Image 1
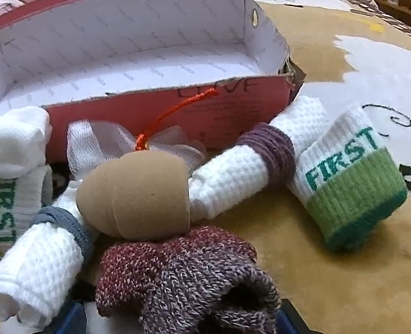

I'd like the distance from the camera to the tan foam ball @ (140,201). 11.1 cm.
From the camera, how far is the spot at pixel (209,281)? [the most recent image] 7.9 cm.
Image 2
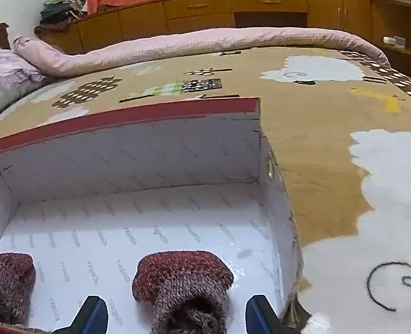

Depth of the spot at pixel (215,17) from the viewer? 214.6 cm.
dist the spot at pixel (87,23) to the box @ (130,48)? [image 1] 5.5 cm.
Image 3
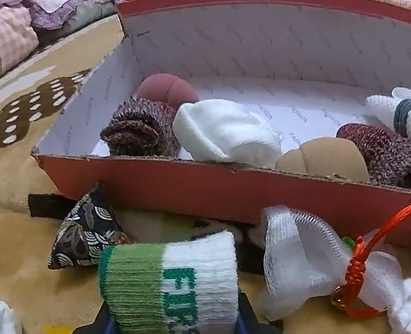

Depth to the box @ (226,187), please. 13.5 cm.
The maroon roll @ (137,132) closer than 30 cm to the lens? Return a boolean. True
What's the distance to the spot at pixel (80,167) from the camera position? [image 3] 15.7 cm.
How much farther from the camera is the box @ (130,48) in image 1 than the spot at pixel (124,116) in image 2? 5.9 cm.
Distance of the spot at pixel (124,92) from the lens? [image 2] 72.7 cm.
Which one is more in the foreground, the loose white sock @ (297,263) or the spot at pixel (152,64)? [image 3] The loose white sock @ (297,263).
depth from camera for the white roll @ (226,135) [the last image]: 12.4 cm.
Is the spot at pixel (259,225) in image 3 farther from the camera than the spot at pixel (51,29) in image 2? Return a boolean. False
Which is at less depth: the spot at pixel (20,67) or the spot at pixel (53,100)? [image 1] The spot at pixel (53,100).
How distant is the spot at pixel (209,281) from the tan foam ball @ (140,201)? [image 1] 4.6 cm.
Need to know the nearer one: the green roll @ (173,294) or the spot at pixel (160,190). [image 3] The green roll @ (173,294).
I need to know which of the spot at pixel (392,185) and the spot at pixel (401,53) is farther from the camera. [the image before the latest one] The spot at pixel (401,53).
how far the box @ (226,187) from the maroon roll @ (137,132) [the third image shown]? 5.2 cm.
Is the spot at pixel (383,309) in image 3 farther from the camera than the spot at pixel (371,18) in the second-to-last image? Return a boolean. False
